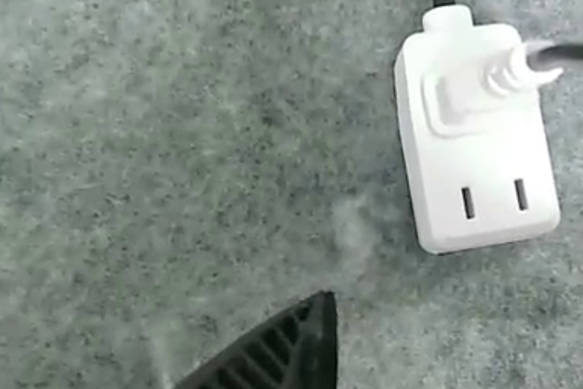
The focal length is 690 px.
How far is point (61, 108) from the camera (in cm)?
16.1
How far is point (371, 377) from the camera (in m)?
0.16
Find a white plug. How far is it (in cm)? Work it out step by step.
Location: (471, 123)
Endpoints: (478, 26), (478, 245)
Apparent size = 245 - 26 = 219 px
Actual size ≈ 4.9 cm
Distance = focal length · actual size / apparent size = 690 · 4.9 / 219 = 15.4 cm
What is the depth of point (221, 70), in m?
0.17
